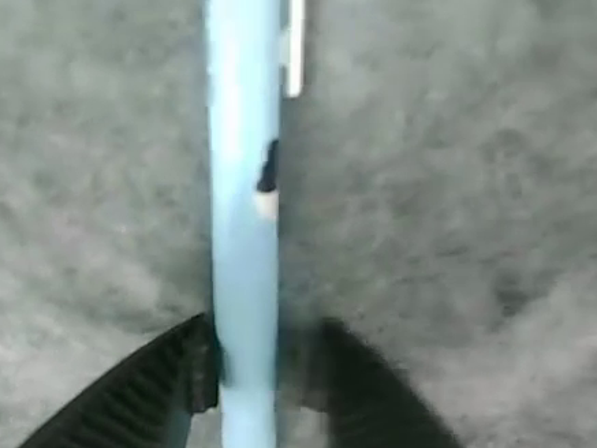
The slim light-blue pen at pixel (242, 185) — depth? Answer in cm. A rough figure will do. ~11 cm.
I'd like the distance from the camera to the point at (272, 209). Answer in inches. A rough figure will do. ~4 in.
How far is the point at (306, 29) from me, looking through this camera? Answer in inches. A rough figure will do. ~4 in.
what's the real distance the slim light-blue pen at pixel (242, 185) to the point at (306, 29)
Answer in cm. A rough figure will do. ~3 cm.
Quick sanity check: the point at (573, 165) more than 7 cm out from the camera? Yes.
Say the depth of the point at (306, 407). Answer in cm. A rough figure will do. ~14 cm.
